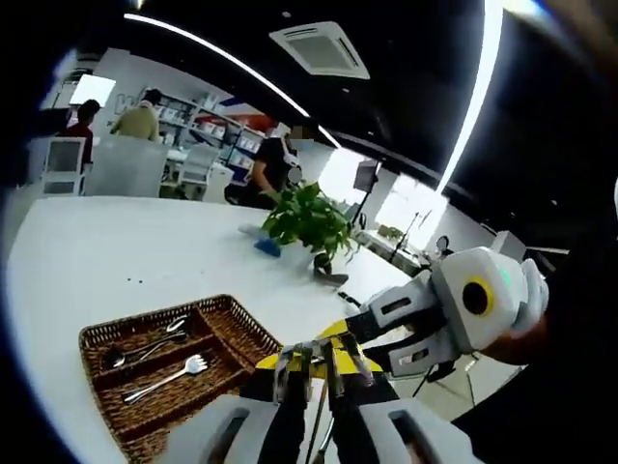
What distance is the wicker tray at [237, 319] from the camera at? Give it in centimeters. 40.8 cm.
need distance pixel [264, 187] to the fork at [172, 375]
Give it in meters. 1.342 m.
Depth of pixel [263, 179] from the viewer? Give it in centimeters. 135.0 cm.
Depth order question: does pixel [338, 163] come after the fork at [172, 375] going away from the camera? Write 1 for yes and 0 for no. 1
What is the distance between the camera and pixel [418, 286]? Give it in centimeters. 15.5 cm.
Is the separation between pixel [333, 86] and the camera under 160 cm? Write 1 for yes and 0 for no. 0
